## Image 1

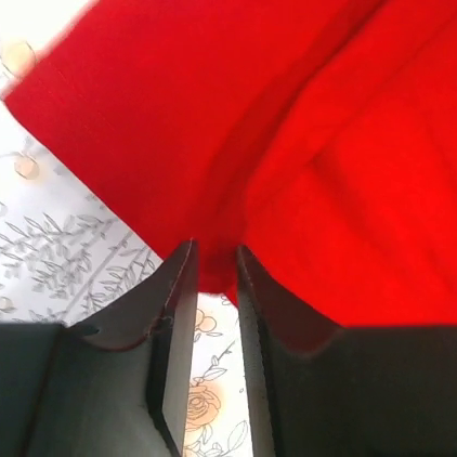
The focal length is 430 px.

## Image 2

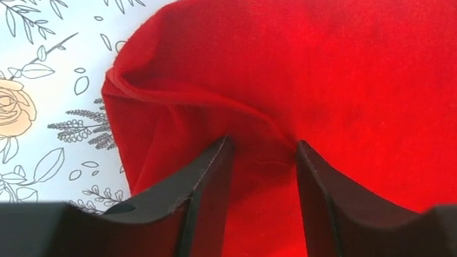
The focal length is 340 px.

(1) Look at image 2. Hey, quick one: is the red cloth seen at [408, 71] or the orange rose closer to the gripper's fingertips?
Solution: red cloth
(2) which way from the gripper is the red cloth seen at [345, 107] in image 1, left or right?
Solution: right
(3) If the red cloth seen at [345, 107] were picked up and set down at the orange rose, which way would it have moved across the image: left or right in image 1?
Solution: left
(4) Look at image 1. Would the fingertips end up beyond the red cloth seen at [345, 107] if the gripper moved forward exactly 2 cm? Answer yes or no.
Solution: no
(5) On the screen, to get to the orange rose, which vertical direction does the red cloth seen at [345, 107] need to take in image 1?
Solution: down
